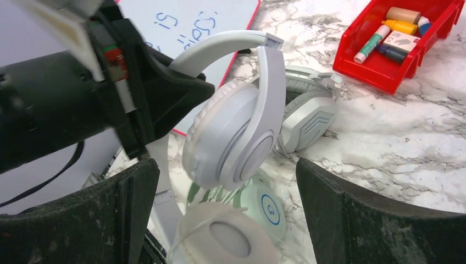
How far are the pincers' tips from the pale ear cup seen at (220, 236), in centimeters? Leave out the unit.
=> 7.4
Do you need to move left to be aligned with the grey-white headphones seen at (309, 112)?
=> No
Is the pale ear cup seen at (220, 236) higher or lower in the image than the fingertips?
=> Lower
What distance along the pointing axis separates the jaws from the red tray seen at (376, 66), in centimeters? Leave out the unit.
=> 30.1
